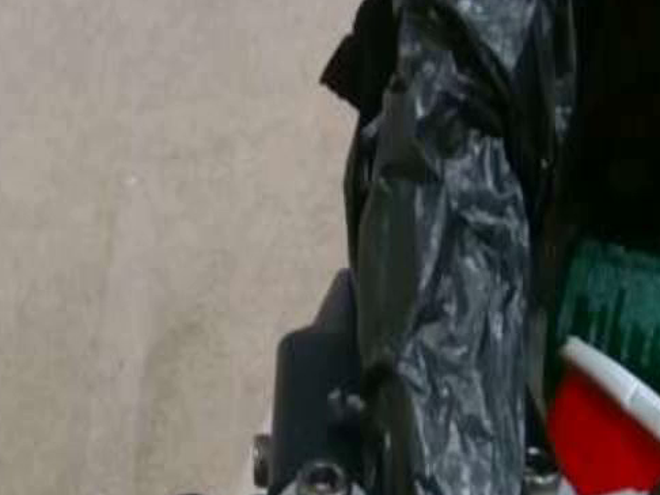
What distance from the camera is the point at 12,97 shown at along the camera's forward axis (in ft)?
2.84

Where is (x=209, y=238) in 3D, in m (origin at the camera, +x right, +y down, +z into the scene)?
(-0.128, -0.006, 0.704)

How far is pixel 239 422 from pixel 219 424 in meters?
0.02

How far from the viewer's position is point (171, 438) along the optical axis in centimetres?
57.3

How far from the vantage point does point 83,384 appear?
0.61 m

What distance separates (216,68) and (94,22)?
0.708ft

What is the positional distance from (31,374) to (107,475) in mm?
126

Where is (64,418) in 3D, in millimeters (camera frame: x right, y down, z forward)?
(-243, 117, 589)

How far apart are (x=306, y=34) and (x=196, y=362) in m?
0.42

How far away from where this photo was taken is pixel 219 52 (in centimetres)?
89.2

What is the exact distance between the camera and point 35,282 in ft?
2.24

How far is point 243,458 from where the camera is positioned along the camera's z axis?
0.56 metres

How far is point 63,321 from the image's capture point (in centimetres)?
65.1

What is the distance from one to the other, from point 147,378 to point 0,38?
0.55m

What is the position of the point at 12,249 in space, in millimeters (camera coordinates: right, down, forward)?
(-347, 2, 711)

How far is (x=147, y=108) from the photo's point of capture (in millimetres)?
837

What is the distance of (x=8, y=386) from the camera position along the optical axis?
611 mm

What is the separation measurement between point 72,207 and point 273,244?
23.8cm
